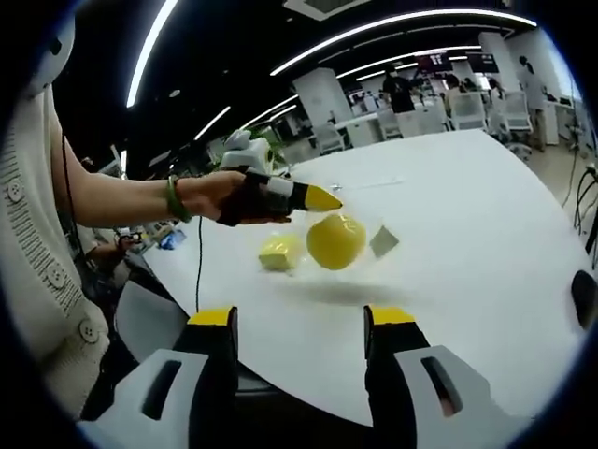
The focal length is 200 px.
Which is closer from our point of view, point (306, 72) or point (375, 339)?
point (375, 339)

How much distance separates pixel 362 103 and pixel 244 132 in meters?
5.97

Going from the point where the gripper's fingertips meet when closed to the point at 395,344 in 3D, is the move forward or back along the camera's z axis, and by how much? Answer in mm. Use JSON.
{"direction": "back", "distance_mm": 63}

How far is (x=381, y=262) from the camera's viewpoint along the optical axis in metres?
0.32

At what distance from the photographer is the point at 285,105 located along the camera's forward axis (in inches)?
195.47

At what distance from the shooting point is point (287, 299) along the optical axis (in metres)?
0.34

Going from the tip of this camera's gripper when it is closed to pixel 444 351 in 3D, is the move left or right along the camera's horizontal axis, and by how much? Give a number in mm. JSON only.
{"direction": "right", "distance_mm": 45}

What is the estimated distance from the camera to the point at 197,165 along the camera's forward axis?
5.03m

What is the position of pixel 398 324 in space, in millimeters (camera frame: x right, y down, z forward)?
(48, 49, 78)

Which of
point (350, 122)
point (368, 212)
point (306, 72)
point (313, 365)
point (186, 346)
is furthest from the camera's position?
point (306, 72)

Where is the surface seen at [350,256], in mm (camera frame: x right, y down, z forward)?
(68, 47, 259)

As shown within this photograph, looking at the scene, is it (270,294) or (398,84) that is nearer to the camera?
(270,294)

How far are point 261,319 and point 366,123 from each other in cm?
322.4

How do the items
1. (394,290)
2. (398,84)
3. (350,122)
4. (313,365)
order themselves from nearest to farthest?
(313,365)
(394,290)
(398,84)
(350,122)

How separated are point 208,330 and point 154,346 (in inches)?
12.47

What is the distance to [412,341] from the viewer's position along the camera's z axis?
63 millimetres

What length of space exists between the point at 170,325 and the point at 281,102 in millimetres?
5875

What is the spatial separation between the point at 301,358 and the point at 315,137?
3830 millimetres

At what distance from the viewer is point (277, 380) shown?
20.4cm

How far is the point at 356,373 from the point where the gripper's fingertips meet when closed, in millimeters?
145

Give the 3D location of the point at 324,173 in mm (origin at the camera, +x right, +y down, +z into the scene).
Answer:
(117, -234, 927)

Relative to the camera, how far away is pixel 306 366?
21.2cm

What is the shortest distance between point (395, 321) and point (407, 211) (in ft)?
1.25

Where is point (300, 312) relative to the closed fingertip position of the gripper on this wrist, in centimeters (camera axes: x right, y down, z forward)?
(-1.1, 9.3, 17.2)

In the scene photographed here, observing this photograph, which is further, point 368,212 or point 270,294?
point 368,212

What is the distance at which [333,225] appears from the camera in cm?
25.9

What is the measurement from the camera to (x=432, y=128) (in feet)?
7.24
